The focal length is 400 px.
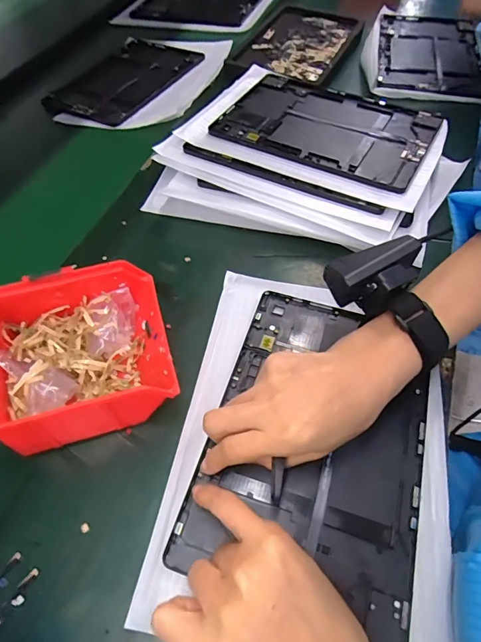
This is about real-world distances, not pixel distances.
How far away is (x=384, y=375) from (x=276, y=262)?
18.0 cm

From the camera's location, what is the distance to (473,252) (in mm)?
311

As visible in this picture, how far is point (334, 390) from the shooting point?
10.47 inches

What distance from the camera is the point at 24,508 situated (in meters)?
0.29

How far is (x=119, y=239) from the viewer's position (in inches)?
16.97

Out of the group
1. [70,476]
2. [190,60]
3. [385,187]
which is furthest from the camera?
[190,60]

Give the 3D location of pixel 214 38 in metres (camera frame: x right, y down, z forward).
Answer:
(-0.046, -0.498, 0.715)

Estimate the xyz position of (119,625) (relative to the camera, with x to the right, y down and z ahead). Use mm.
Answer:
(-75, 191, 253)

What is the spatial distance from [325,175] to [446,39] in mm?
478

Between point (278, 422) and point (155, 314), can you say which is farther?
point (155, 314)

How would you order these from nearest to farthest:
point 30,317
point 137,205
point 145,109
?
point 30,317, point 137,205, point 145,109

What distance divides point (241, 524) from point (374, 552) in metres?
0.10

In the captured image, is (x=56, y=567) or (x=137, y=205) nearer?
(x=56, y=567)

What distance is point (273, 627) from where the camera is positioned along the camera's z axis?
194 millimetres

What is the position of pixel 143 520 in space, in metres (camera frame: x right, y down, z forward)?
(-0.069, 0.141, 0.287)

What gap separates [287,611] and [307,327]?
0.719 feet

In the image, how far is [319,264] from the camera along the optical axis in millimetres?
412

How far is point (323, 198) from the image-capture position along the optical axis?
41.6 centimetres

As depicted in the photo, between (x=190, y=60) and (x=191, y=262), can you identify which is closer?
(x=191, y=262)

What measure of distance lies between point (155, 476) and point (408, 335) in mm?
212

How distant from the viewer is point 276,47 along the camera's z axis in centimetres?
64.1

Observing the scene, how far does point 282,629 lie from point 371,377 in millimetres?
153

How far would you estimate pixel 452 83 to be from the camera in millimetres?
597
